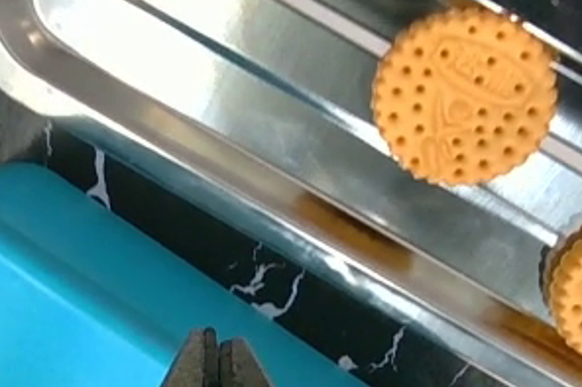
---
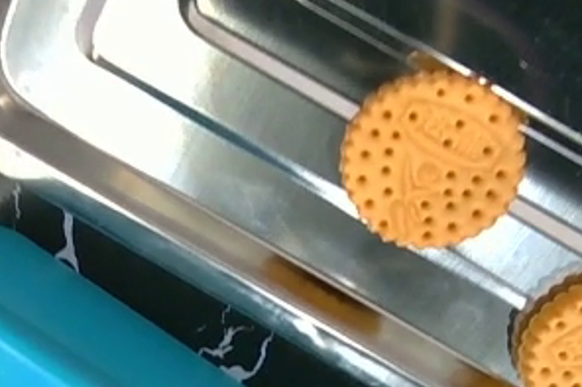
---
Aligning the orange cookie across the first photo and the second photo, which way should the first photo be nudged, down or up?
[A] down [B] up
[A]
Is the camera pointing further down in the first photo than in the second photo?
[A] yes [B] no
[A]
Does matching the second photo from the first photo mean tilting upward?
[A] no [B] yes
[B]
